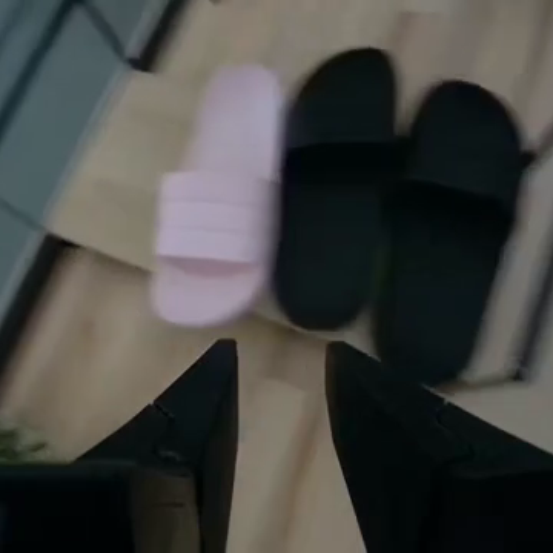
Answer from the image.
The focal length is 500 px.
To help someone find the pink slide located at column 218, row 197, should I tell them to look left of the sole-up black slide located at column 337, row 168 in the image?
yes
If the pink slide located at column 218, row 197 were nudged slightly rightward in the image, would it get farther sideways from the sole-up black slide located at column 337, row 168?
no
